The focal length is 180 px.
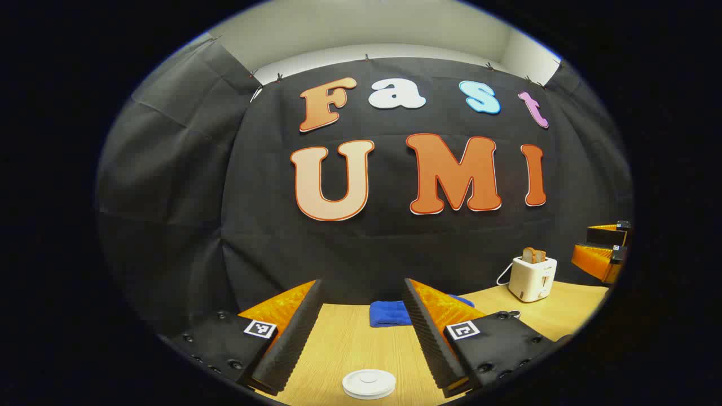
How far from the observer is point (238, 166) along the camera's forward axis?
0.655m

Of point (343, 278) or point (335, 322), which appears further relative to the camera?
point (343, 278)

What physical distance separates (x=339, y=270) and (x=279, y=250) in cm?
25.7

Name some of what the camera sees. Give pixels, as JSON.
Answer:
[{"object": "white round teacup lid", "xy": [369, 383]}, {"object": "white toaster", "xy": [531, 278]}]

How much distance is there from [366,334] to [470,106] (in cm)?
105.1

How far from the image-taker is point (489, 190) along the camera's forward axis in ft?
1.734

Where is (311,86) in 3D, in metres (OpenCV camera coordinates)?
(-0.253, -0.700, 0.702)

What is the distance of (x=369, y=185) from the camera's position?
0.632 m

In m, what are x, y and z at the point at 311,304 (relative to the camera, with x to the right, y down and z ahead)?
(-0.035, 0.079, 0.108)

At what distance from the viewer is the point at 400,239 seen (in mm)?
618

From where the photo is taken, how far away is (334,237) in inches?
25.40

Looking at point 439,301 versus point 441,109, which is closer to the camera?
point 439,301

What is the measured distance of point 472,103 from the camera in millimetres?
567

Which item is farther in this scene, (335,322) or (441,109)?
(441,109)

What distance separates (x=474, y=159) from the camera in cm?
54.8

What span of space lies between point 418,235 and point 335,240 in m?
0.299

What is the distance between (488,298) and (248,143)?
128.0 cm

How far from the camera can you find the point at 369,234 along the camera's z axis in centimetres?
63.3
